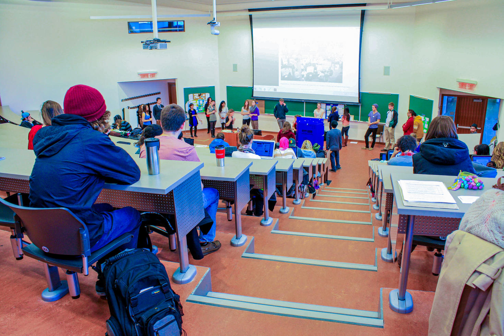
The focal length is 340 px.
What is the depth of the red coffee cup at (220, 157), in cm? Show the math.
Edge pixels: (220, 145), (220, 166)
Physical span ≈ 18.9 cm
Apparent span = 166 − 145 = 21 px
Distance from the camera = focal length × physical span ÷ apparent span = 340 × 18.9 ÷ 21 = 306.0 cm
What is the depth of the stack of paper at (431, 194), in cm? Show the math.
Edge pixels: (397, 181), (458, 208)
Physical span ≈ 38.6 cm
Apparent span = √((458 − 397)² + (208 − 181)²) = 67 px
Distance from the camera = focal length × physical span ÷ apparent span = 340 × 38.6 ÷ 67 = 195.9 cm
